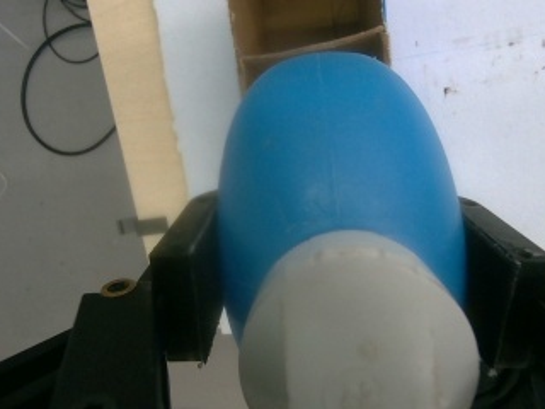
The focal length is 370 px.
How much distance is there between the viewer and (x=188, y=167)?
0.454m

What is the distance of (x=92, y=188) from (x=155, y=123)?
2.882 feet

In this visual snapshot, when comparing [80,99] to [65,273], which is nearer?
[80,99]

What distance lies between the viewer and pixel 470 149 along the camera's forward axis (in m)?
0.387

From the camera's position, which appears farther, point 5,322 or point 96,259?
point 5,322

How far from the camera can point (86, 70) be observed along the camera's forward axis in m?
1.158

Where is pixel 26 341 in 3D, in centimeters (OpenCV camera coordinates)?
(-90.0, 50.3, 140.3)

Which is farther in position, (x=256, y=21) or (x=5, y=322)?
(x=5, y=322)

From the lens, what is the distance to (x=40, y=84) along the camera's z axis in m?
1.192

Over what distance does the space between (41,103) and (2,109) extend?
0.140 meters

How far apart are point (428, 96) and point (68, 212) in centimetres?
122.0

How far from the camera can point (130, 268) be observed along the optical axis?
126.9 cm

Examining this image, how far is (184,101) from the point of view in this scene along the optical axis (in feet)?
1.438

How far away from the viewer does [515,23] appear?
1.171 ft

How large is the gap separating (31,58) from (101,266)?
687 millimetres

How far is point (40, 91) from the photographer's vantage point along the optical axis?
1.196 meters

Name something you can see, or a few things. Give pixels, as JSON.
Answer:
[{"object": "cardboard divider", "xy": [314, 46]}]

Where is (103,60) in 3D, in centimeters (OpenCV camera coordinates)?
(-20.5, -17.5, 46.1)
